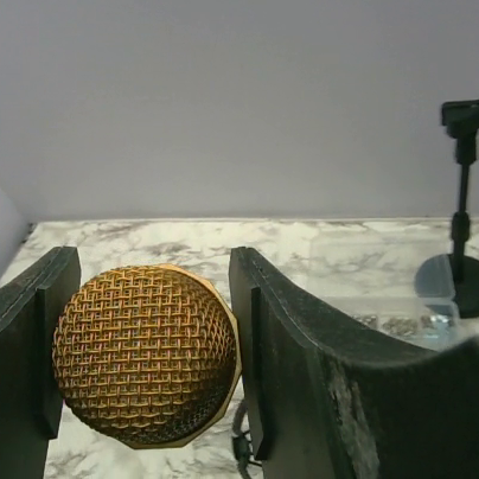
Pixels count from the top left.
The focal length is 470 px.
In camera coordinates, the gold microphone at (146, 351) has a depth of 10.8 cm.
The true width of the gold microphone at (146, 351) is 4.5 cm.
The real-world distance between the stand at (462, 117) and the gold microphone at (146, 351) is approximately 51.2 cm.
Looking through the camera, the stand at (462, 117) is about 49.4 cm away.
